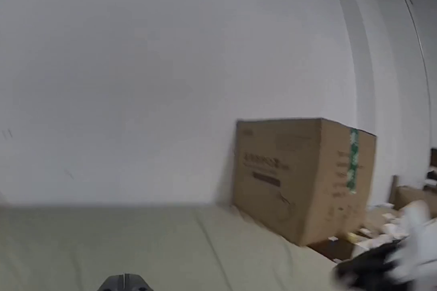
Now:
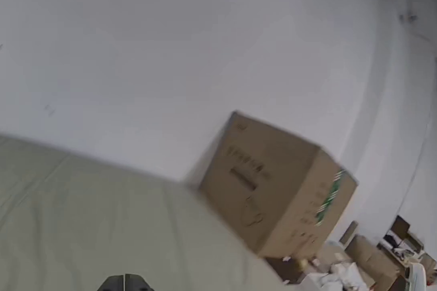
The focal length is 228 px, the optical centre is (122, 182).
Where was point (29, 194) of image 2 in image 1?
[67, 248]
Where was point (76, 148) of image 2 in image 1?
[103, 200]
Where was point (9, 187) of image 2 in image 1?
[47, 246]
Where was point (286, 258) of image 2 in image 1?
[332, 238]
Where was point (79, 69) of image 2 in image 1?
[85, 128]
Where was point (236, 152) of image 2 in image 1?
[252, 157]
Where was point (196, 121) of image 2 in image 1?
[205, 140]
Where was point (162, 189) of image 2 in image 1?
[193, 214]
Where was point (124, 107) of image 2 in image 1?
[135, 150]
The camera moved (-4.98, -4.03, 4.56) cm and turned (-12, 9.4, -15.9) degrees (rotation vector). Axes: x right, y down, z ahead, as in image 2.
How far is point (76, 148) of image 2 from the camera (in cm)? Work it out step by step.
Same point in image 1: (103, 200)
Lens distortion: small
With the camera's turn undone = (103, 200) rotated by (12, -9.4, 15.9) degrees = (67, 141)
Shift in x = 67 − 76 = -9 px, too small to triangulate
Estimated depth ≈ 110.9 cm
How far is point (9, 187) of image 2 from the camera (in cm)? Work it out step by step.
Same point in image 1: (47, 246)
Lens distortion: too large to triangulate
Estimated depth ≈ 64.4 cm
